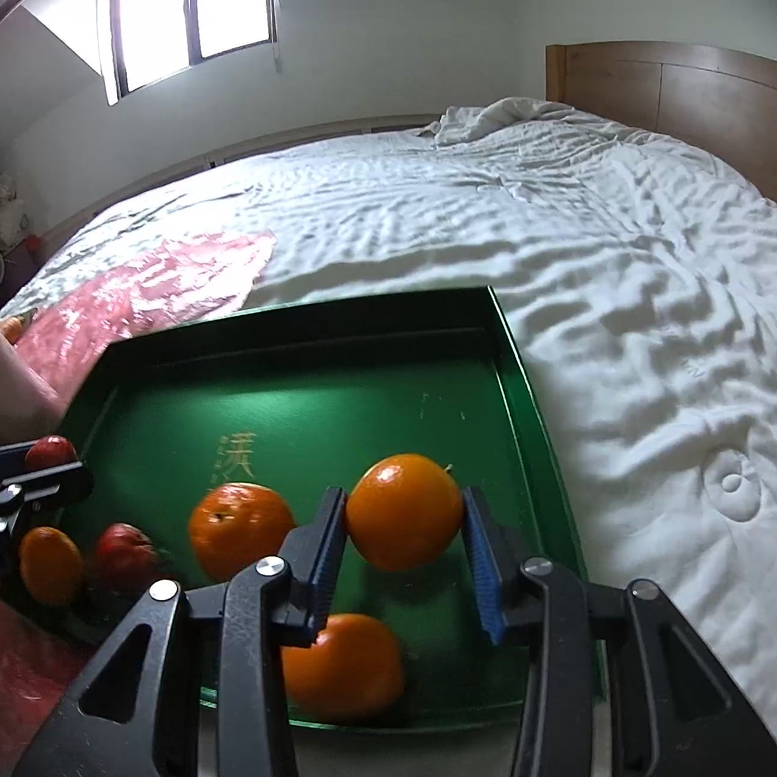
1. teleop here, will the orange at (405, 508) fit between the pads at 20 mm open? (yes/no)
no
